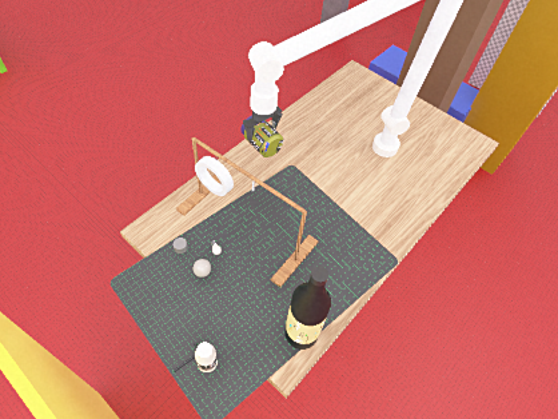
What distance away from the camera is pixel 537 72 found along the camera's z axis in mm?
1901

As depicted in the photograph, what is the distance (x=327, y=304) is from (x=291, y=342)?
189 millimetres

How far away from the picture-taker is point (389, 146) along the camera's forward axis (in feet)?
4.256

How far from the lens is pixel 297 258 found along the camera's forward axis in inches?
42.66

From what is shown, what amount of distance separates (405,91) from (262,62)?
1.444 ft

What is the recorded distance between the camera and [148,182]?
2.213 m

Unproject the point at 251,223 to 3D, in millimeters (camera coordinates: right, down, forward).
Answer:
(-73, 37, 1158)

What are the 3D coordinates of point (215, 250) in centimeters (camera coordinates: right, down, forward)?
(-15.7, 10.0, 108.4)

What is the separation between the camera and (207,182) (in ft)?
3.544

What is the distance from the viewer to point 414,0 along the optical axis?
2.933 feet

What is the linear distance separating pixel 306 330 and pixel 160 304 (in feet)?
1.166

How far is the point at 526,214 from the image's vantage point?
2.252m

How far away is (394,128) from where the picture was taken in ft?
3.996

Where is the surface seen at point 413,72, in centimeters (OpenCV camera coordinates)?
(33.3, -34.0, 109.3)

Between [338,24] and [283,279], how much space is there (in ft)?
1.910

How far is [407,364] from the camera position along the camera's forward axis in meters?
1.791

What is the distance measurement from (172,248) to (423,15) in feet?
4.628
